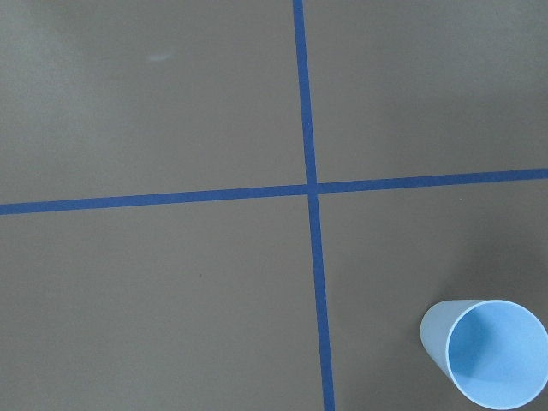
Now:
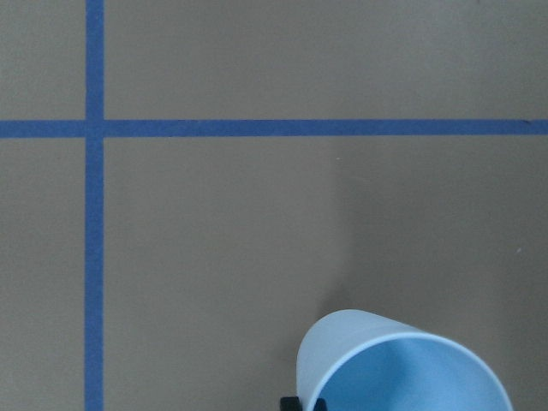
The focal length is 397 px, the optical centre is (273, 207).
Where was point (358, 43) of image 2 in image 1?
[467, 124]
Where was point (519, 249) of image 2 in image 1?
out of view
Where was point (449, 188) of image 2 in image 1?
[536, 213]
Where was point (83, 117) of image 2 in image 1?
[305, 182]
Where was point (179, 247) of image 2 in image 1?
[366, 257]
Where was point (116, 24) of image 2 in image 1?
[320, 126]
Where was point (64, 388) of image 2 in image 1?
[304, 344]
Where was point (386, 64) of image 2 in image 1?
[487, 136]
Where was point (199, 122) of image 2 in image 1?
[373, 180]
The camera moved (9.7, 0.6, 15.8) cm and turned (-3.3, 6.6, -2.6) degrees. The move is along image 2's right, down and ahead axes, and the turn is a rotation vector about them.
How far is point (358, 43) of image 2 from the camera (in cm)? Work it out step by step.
Match in image 1: (467, 124)
Lens distortion: small
Without the rotation = (467, 124) rotated by (3.3, -6.6, 2.6) degrees = (419, 112)
Parallax in y = 112 - 43 = 69 px
Pixels from centre = 112 - 207 = -95 px
Depth = (focal length · move down - pixels from centre · move ahead) / parallax = (397 · 0.6 - (-95) · 15.8) / 69 = (238.2 - (-1501)) / 69 = 1739.2 / 69 = 25.2 cm
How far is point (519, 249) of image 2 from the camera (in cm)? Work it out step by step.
Match in image 1: out of view, so can't triangulate
Depth ≈ 25.6 cm
